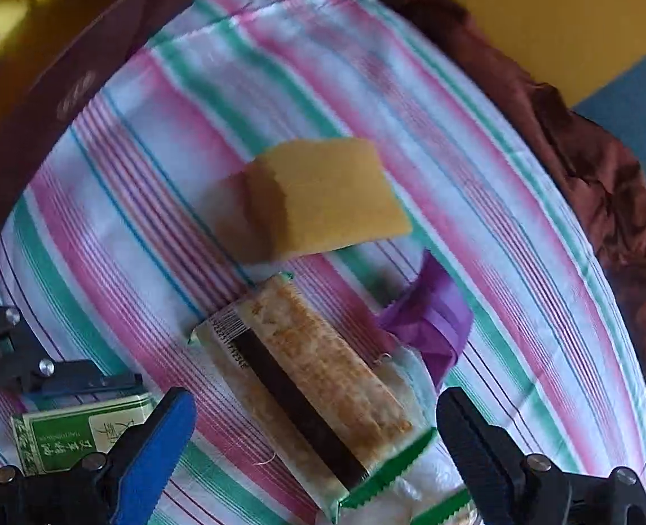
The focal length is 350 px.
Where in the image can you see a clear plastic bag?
[379,514]

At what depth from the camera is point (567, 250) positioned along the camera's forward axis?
25.0cm

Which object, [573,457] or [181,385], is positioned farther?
[573,457]

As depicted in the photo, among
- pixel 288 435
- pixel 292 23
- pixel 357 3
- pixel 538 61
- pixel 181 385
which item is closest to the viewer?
pixel 288 435

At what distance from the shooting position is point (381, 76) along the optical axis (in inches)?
9.11

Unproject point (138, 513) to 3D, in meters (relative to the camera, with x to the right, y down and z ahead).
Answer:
(-0.044, 0.059, 0.058)

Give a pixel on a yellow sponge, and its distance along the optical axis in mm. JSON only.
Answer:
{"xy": [328, 193], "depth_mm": 153}

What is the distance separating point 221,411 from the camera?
147 mm

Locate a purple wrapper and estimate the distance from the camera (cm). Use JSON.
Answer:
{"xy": [429, 316], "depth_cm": 15.5}

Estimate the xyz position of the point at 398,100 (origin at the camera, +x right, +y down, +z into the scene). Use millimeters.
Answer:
(55, -119, 229)

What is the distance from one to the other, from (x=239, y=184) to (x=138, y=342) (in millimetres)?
96

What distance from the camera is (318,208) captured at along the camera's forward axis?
0.491ft

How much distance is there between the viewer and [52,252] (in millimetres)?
140

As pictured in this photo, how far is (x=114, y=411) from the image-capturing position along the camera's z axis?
11.0 cm

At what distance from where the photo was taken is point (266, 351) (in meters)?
0.14

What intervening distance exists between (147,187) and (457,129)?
21.8 centimetres

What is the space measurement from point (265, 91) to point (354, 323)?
15.1 centimetres

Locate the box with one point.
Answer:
(80,432)

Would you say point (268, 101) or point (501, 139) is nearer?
point (268, 101)

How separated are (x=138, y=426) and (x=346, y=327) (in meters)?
0.12

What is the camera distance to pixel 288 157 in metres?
0.15

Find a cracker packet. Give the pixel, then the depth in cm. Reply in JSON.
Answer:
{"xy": [312, 383], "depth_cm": 12.9}
